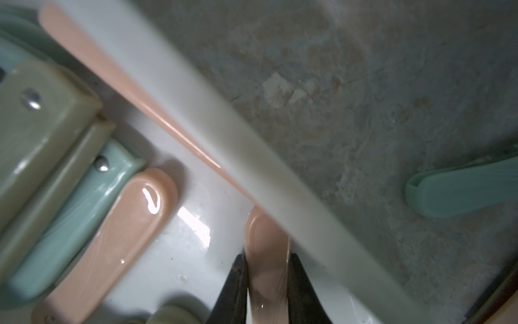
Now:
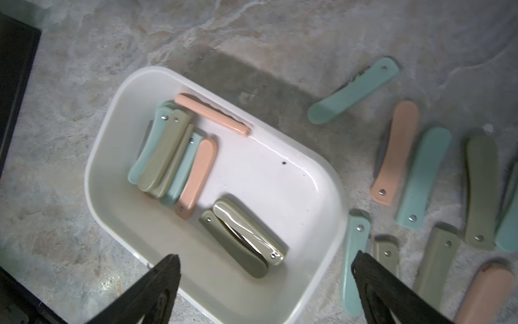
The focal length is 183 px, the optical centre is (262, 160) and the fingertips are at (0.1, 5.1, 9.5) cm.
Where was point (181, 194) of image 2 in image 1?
[56, 288]
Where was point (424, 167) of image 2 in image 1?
out of view
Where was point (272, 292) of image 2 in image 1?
out of view
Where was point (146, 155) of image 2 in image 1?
out of view
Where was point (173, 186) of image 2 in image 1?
[28, 267]
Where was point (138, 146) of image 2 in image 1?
out of view
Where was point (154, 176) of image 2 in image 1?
out of view
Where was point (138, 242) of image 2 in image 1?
out of view
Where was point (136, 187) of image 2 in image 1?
out of view
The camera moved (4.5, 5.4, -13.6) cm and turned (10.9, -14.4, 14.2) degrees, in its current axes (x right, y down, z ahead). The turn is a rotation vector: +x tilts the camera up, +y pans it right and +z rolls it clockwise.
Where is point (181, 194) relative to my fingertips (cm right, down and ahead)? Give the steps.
Same point in image 1: (56, 288)
Lens distortion: small
Without the rotation = (56, 288) rotated by (-10.9, 14.4, -14.2) degrees = (151, 355)
Shift in y = 355 − 194 = 161 px
Pixels from centre = 355 − 160 = 195 px
Depth = (focal length × move down − pixels from centre × move ahead) ÷ shift = (183 × 5.4 − 195 × (-13.6)) ÷ 161 = (988.2 − (-2652)) ÷ 161 = 3640.2 ÷ 161 = 22.6 cm
Right of the camera ≈ -10.1 cm
Down from the camera ≈ 3.9 cm
Offset = (right, down, depth) − fingertips = (-10.1, 3.9, 22.6) − (0.1, 5.1, 9.5) = (-10.2, -1.2, 13.1) cm
Between the fingers? no
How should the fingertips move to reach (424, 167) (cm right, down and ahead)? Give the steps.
Same point in image 1: out of view, so can't triangulate
Depth ≈ 18.2 cm
Right of the camera = (x − centre x) × depth ÷ focal length = (424 − 262) × 18.2 ÷ 183 = 16.1 cm
Down from the camera = (y − centre y) × depth ÷ focal length = (167 − 160) × 18.2 ÷ 183 = 0.7 cm
Offset = (right, down, depth) − fingertips = (16.1, 0.7, 18.2) − (0.1, 5.1, 9.5) = (16.0, -4.4, 8.7) cm
Between the fingers? no
